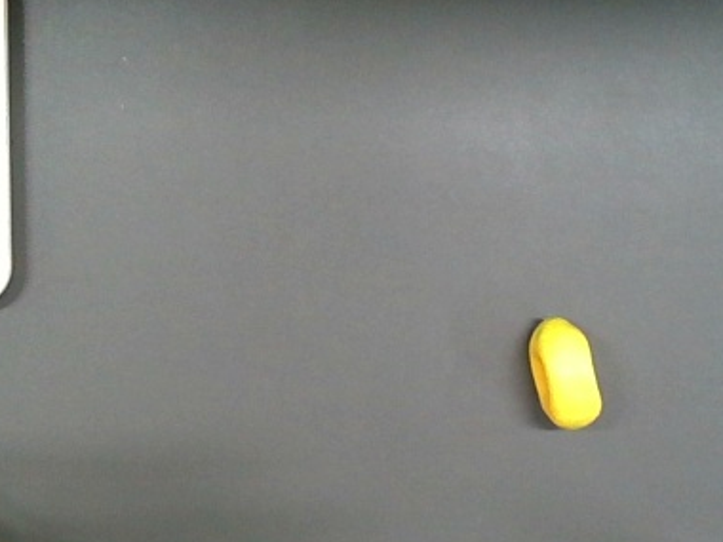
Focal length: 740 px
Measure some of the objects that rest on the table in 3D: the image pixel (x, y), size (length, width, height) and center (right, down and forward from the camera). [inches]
- yellow toy: [560, 354], [3.1, 1.7, 2.0], [5.9, 3.0, 21.6] in

